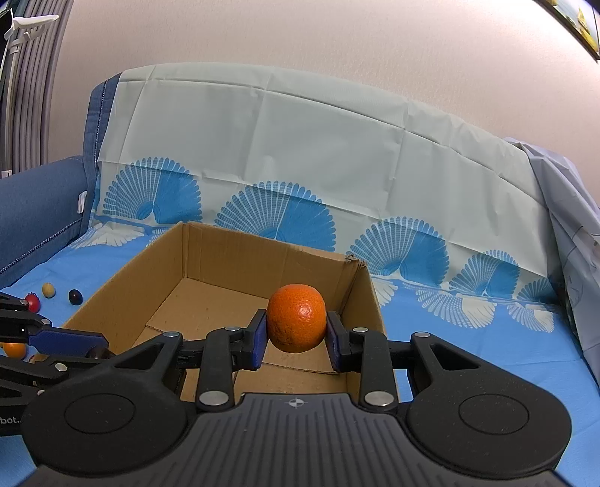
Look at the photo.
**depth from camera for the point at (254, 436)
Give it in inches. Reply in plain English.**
The point at (254, 436) is at a depth of 1.7 inches.

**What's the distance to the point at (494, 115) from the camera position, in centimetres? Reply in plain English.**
Along the camera's viewing axis, the point at (494, 115) is 65.4 centimetres out.

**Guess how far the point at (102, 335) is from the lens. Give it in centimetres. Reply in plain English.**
From where the picture was taken, the point at (102, 335) is about 15.4 centimetres away.

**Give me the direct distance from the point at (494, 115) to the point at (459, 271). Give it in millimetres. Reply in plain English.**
The real-world distance between the point at (494, 115) and the point at (459, 271) is approximately 535 millimetres.

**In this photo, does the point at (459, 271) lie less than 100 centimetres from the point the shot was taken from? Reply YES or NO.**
YES

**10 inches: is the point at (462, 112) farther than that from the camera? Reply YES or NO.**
YES

